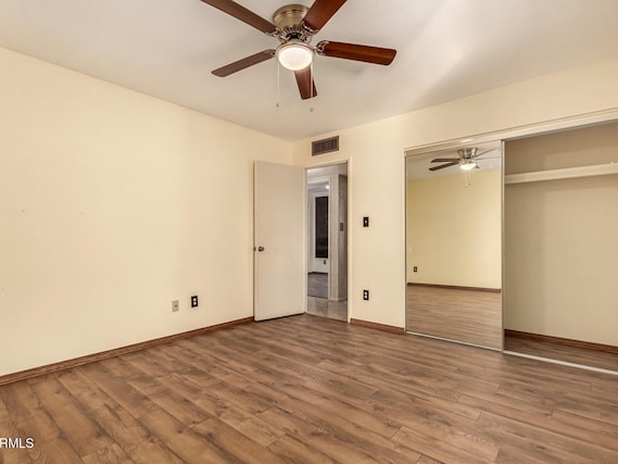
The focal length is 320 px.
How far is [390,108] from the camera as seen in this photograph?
3505 millimetres

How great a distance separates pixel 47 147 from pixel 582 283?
5004 mm

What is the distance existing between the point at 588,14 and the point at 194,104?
10.9 ft

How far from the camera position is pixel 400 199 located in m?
3.68

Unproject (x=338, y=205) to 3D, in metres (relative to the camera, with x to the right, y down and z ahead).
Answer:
(0.50, -0.45, 5.47)

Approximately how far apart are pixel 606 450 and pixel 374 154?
3147 mm

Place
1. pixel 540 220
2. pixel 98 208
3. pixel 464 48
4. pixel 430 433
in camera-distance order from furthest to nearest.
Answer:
1. pixel 540 220
2. pixel 98 208
3. pixel 464 48
4. pixel 430 433

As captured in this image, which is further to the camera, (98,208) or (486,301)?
(486,301)

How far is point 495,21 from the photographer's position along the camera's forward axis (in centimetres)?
209

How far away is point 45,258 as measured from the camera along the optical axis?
254 centimetres

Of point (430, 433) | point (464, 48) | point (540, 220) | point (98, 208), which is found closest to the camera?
point (430, 433)

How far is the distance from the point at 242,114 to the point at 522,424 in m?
3.71

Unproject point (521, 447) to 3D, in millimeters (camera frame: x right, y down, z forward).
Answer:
(1111, 1124, 1671)

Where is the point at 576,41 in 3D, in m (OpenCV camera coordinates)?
(1.95, -1.39, 2.34)

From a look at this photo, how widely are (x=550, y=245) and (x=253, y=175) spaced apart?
3460 millimetres

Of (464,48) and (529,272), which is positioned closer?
(464,48)

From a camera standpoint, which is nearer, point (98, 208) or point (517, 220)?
point (98, 208)

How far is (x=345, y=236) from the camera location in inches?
217

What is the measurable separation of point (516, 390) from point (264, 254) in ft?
9.65

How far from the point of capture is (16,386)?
7.52 feet

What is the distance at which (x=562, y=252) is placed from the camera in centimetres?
324

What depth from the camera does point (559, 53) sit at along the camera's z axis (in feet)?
8.17

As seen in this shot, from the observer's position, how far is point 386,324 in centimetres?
377
